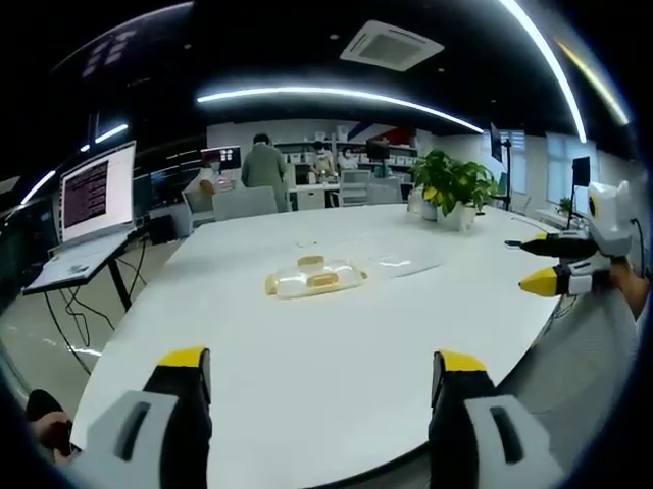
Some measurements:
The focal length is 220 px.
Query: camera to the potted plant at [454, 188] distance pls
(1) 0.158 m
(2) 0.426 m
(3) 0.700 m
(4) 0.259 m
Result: (3) 0.700 m
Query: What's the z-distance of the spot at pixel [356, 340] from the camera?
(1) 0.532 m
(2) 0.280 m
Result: (2) 0.280 m
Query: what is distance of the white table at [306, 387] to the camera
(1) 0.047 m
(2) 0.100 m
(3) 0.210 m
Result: (3) 0.210 m
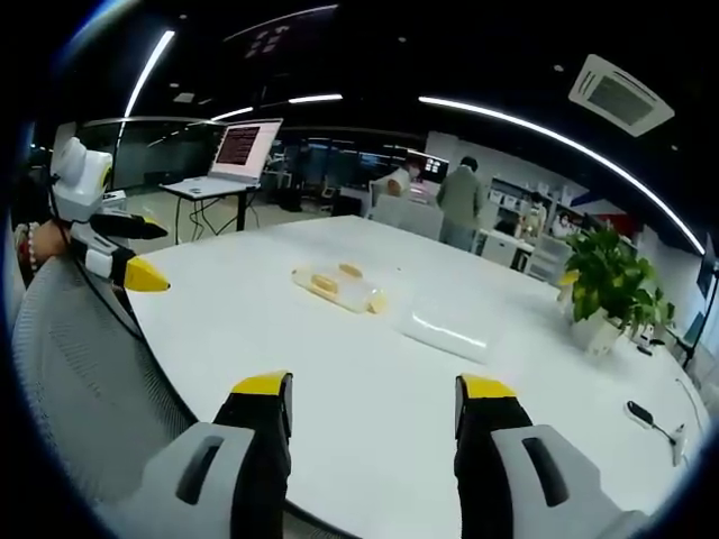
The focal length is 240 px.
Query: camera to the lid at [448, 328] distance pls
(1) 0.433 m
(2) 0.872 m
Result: (1) 0.433 m
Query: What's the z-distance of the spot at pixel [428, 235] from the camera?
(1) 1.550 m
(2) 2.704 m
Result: (1) 1.550 m
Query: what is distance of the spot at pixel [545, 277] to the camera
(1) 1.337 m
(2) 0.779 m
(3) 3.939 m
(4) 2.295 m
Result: (4) 2.295 m
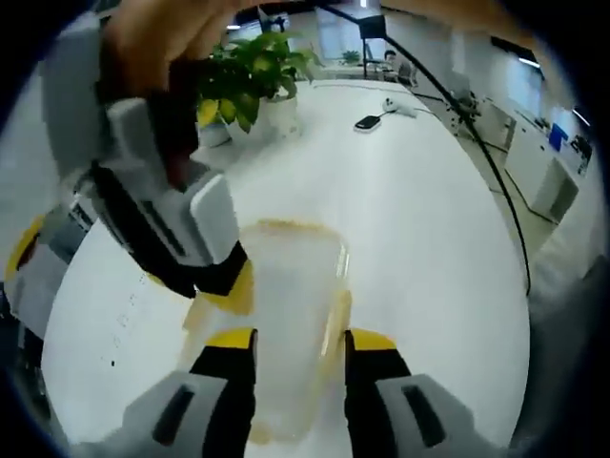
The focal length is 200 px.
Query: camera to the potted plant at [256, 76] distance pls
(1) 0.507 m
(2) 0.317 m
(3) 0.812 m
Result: (2) 0.317 m
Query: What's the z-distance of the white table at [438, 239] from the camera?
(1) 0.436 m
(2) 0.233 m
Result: (2) 0.233 m
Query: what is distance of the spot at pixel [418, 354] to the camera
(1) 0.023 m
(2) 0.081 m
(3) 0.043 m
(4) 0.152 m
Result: (4) 0.152 m
